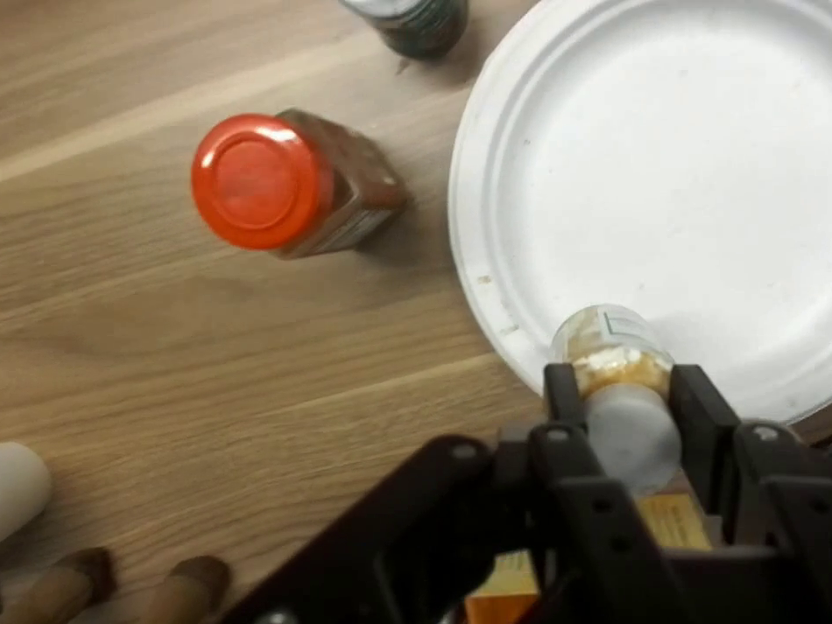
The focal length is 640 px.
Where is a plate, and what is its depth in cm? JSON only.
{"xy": [710, 154], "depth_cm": 29.4}
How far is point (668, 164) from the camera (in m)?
0.296
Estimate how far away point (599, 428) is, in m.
0.156
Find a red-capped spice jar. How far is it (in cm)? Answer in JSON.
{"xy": [298, 189], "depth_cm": 20.7}
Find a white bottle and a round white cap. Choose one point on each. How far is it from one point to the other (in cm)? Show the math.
White bottle: at (605, 342), depth ~ 18.3 cm
Round white cap: at (632, 430), depth ~ 15.5 cm
Gap across the image ~ 2.0 cm
Depth gap = 18.3 - 15.5 = 2.8 cm
Total distance = sqrt(gap across the image**2 + depth gap**2) = sqrt(2.0**2 + 2.8**2) = 3.4 cm
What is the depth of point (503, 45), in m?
0.277
